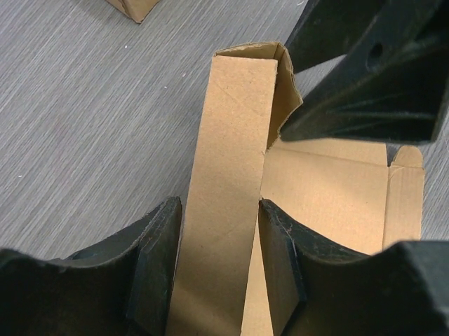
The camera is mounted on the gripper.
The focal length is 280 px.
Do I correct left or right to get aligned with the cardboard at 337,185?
right
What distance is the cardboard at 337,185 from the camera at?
about 25.2 cm
